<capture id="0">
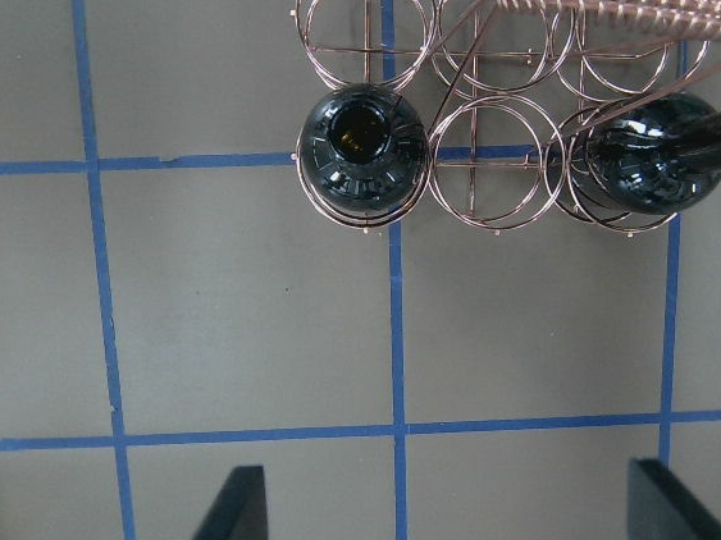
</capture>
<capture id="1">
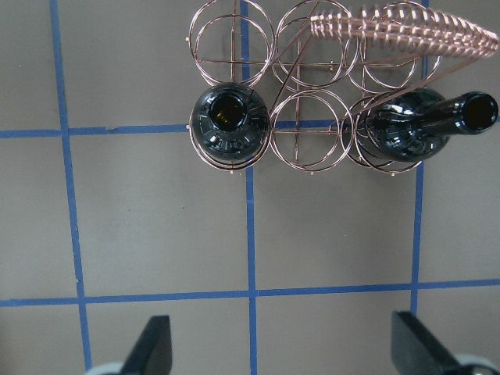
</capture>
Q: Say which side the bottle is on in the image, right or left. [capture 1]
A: right
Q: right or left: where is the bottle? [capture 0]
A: right
